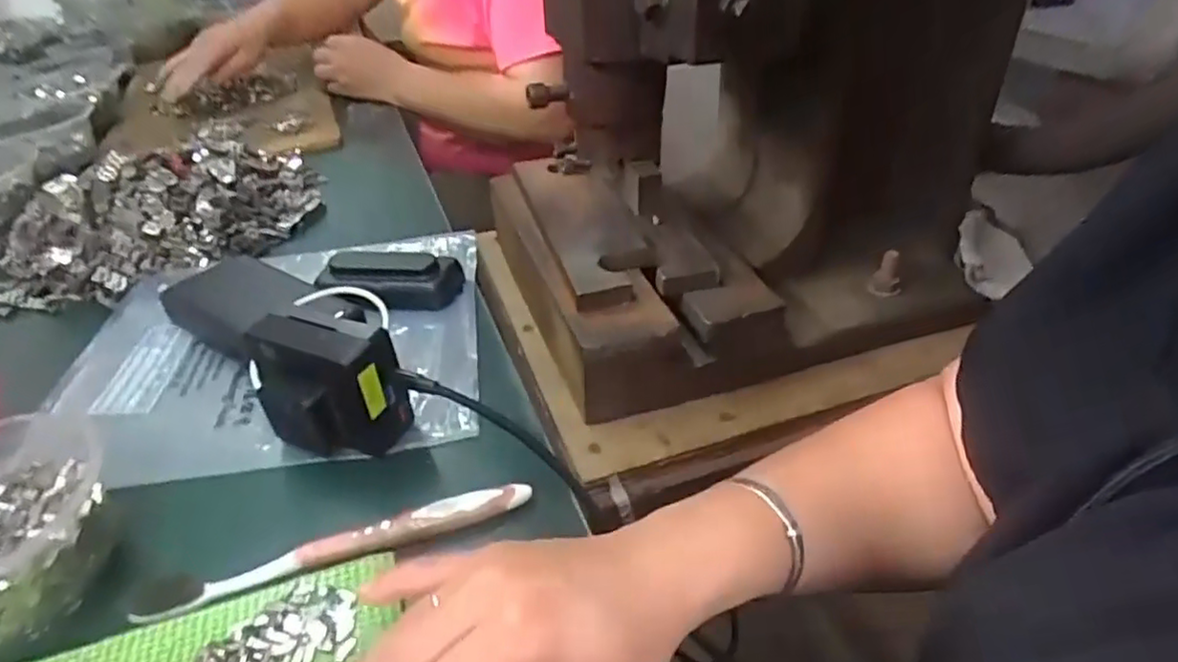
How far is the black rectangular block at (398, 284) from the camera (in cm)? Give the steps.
Edges: (316, 279), (465, 280)
Actual span across the view ≈ 11.1 cm
Span in pixels = √((465 − 316)² + (280 − 279)²) = 149 px
Focal length ≈ 680 px
Depth = focal length × actual span ÷ span in pixels = 680 × 11.1 ÷ 149 = 50.7 cm
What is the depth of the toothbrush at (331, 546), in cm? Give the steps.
Edges: (127, 615), (532, 498)
Actual span across the view ≈ 20.2 cm
Span in pixels = √((532 − 127)² + (615 − 498)²) = 422 px
Depth = focal length × actual span ÷ span in pixels = 680 × 20.2 ÷ 422 = 32.5 cm
